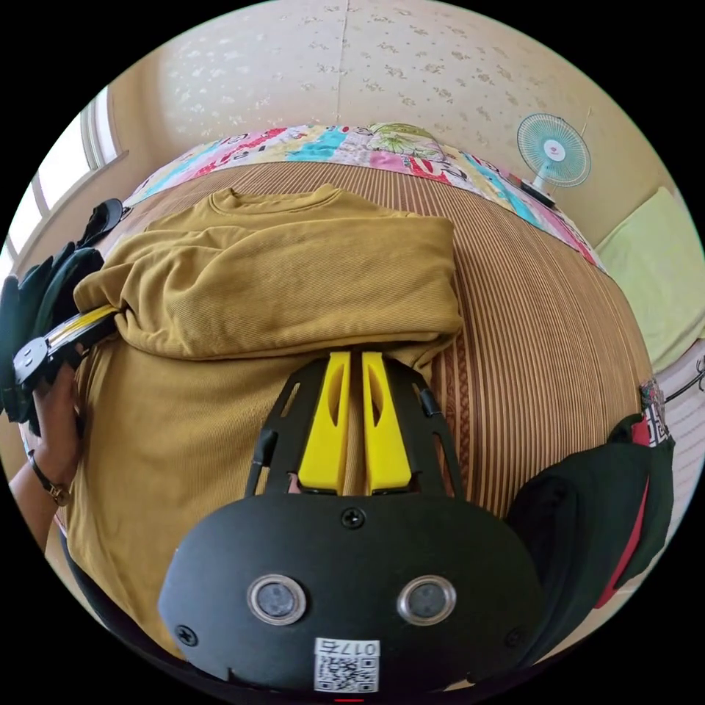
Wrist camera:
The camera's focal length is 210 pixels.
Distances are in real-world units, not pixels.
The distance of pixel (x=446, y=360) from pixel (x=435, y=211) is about 30.8 centimeters.
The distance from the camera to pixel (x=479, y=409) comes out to 15.0 centimeters.
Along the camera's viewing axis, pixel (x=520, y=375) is 16.7 centimeters out.
